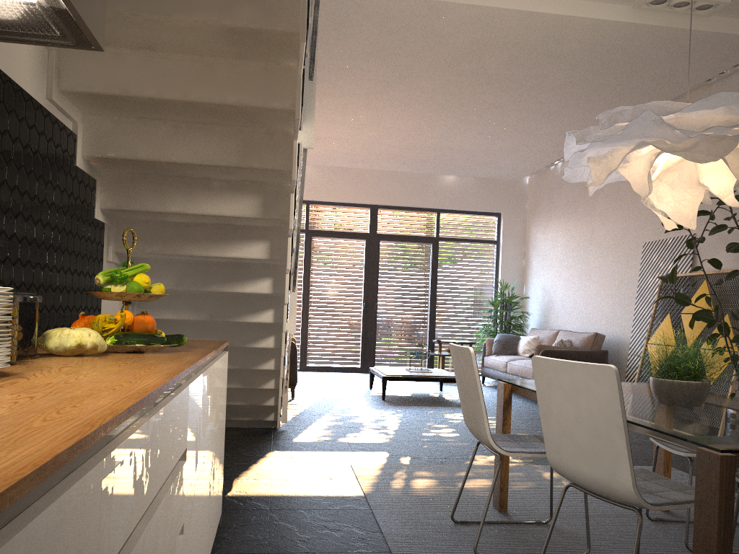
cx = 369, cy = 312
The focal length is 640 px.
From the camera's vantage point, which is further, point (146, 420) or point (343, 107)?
point (343, 107)

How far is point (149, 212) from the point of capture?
2.94m

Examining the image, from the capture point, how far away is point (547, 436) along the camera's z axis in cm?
240

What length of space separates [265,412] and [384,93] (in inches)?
146

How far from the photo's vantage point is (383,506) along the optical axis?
3448 millimetres

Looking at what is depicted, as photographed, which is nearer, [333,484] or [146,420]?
[146,420]

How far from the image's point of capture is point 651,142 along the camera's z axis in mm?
2499

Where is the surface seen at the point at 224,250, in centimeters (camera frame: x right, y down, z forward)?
(-74, -31, 326)

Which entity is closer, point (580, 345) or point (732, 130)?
point (732, 130)

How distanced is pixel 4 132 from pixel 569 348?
7213 mm

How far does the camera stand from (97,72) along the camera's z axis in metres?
2.33

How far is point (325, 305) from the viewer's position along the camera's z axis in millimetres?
10989

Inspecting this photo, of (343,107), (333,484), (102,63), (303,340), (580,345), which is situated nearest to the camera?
(102,63)

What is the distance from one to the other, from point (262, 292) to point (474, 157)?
670 cm

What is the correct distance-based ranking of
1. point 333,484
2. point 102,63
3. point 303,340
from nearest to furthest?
point 102,63
point 333,484
point 303,340

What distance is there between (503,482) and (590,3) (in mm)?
3804

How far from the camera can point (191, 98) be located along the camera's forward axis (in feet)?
7.80

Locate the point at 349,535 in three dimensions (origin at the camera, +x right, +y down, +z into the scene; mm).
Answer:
(-93, 1050, 3002)

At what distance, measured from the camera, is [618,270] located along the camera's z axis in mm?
8191

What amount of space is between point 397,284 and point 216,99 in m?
8.84

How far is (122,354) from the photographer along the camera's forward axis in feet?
6.65

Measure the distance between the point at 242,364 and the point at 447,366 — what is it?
726 cm

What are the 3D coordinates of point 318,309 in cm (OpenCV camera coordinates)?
(-87, -5, 1097)
